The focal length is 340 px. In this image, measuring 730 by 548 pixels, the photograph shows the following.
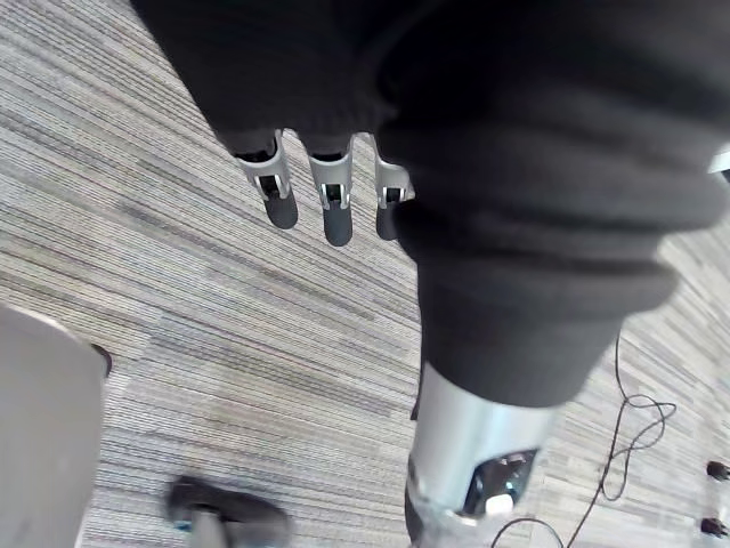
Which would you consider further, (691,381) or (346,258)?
(691,381)

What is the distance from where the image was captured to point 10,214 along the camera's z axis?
0.419m

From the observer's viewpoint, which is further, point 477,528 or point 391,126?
point 477,528

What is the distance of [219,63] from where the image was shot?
0.068m

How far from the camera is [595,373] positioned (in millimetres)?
999

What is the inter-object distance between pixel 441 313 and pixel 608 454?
1.285 m

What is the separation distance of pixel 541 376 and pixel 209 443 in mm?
582

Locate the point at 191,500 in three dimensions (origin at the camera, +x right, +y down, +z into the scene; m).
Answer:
(-0.269, 0.314, 0.504)

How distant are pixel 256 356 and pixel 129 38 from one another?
0.479 meters

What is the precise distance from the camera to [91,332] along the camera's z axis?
0.456 meters

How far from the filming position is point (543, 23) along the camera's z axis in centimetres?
4.4

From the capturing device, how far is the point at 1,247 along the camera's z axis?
1.361 feet

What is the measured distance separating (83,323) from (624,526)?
150.0 cm

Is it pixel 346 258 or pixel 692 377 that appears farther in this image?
pixel 692 377

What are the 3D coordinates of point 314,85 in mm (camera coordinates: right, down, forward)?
(-12, -40, 70)

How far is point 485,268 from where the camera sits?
2.38 inches

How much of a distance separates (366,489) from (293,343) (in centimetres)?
31.3

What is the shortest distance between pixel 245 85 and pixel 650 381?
149.1 centimetres

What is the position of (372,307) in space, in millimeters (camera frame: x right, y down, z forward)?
(-6, 43, 642)

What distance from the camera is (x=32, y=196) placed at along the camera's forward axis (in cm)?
42.9

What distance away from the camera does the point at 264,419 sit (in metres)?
0.559

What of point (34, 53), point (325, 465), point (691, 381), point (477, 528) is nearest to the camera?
point (477, 528)

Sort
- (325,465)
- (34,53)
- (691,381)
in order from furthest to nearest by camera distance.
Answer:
1. (691,381)
2. (325,465)
3. (34,53)
